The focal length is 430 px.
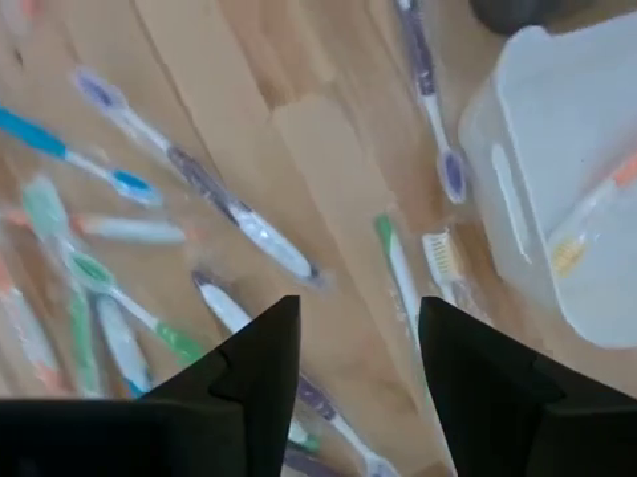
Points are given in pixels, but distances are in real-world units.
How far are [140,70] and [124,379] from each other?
0.610 ft

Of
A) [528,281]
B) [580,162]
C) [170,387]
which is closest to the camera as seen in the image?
[170,387]

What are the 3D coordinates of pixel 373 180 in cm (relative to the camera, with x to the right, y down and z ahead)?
(3.3, -3.4, 25.6)

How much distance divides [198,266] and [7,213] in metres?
0.120

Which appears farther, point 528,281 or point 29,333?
point 29,333

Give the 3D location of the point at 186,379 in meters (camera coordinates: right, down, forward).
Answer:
(-0.020, 0.021, 0.064)

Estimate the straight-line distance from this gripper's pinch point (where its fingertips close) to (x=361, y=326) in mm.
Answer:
154

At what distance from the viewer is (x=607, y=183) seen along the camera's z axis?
24.4cm

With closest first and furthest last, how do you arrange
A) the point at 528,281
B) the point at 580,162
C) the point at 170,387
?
the point at 170,387, the point at 528,281, the point at 580,162

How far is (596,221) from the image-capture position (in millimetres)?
245

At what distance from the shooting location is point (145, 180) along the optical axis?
0.256m

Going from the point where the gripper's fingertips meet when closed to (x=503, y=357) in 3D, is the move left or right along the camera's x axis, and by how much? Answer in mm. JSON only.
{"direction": "right", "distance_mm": 20}

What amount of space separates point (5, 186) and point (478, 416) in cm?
29.1

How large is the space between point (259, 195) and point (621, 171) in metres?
0.207

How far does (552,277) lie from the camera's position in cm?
17.6

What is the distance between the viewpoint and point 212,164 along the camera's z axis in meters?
0.257

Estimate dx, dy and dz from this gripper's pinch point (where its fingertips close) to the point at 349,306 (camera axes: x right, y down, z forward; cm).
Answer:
(0.8, 2.2, 14.9)

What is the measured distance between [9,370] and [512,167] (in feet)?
0.997

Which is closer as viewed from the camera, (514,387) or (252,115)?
(514,387)

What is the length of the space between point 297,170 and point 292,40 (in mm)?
77

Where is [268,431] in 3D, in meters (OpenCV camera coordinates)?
(-0.008, 0.032, 0.071)

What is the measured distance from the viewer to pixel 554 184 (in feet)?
0.827

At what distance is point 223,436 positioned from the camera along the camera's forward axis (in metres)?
0.049

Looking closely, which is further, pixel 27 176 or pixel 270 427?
pixel 27 176

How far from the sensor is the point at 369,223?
0.257m

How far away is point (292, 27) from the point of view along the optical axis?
25.4 centimetres

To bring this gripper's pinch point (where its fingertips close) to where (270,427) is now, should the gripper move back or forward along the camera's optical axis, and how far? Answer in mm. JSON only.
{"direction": "back", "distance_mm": 37}
